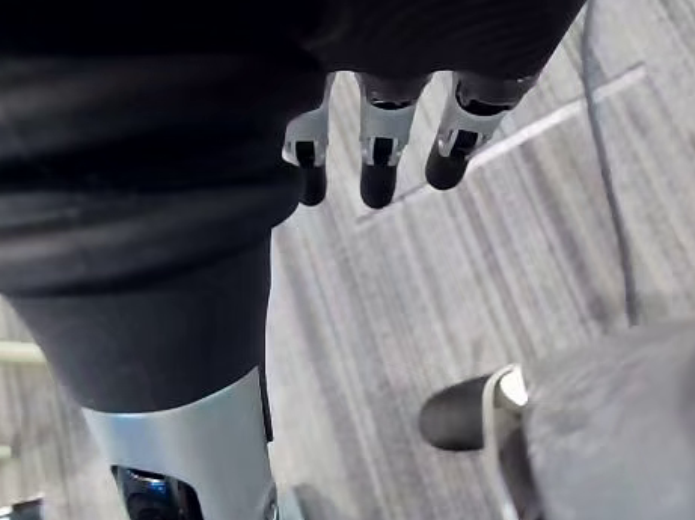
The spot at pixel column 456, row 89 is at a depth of 5.2 inches.
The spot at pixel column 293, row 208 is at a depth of 2.5 inches.
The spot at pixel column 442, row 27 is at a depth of 2.8 inches.
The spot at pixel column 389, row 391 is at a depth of 18.6 inches.
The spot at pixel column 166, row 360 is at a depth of 2.2 inches.
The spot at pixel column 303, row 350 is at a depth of 20.8 inches.
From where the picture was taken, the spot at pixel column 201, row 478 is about 2.5 inches away.
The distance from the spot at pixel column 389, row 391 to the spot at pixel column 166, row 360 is 17.3 inches.
